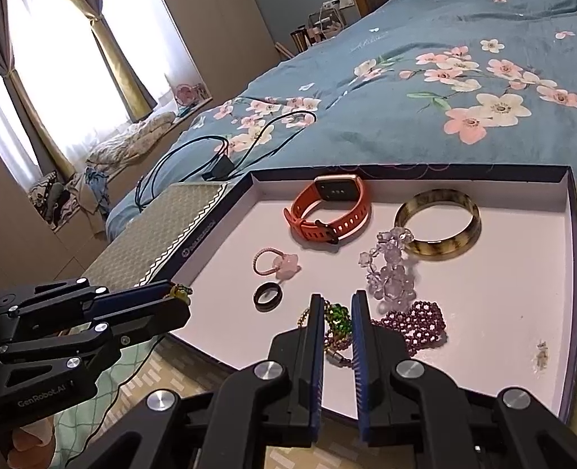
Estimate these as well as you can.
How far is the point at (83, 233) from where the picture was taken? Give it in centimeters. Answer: 185.9
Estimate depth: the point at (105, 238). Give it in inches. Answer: 77.5
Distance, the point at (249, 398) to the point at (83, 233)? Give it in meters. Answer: 2.183
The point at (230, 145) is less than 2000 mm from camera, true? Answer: Yes.
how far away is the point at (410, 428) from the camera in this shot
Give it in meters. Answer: 0.065
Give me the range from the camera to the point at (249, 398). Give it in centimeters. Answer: 7.2
